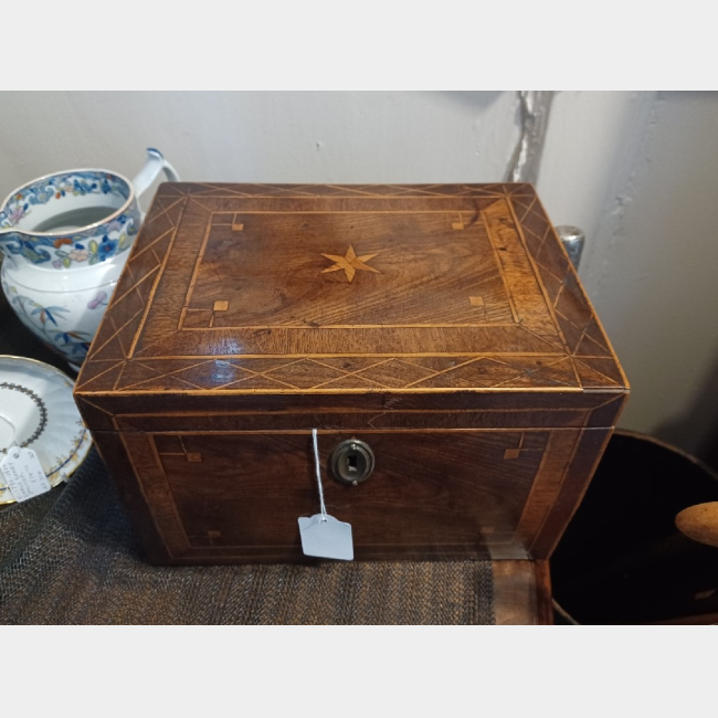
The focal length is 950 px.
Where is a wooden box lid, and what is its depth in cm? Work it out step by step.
Pixel: (346, 297)
Opposite edges: (112, 302), (584, 297)
Size in pixels = sqrt((584 - 112)^2 + (302 - 297)^2) = 472 px
Physical size ≈ 27.4 cm
Distance = focal length * physical size / size in pixels = 950 * 27.4 / 472 = 55.1 cm
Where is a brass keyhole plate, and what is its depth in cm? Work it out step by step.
Pixel: (351, 462)
Opposite edges: (345, 483), (359, 441)
Size in pixels = sqrt((359 - 345)^2 + (483 - 441)^2) = 44 px
Physical size ≈ 2.5 cm
Distance = focal length * physical size / size in pixels = 950 * 2.5 / 44 = 54.0 cm
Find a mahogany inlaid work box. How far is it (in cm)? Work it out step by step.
Pixel: (358, 363)
Opposite edges: (84, 368), (623, 377)
Size in pixels = sqrt((623 - 84)^2 + (377 - 368)^2) = 539 px
Physical size ≈ 30.7 cm
Distance = focal length * physical size / size in pixels = 950 * 30.7 / 539 = 54.1 cm
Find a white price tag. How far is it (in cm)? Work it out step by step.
Pixel: (325, 525)
Opposite edges: (312, 430), (330, 558)
Size in pixels = sqrt((330 - 312)^2 + (558 - 430)^2) = 129 px
Physical size ≈ 7.7 cm
Distance = focal length * physical size / size in pixels = 950 * 7.7 / 129 = 56.7 cm
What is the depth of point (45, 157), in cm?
71.2
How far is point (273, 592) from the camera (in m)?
0.58
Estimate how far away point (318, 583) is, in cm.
58.5
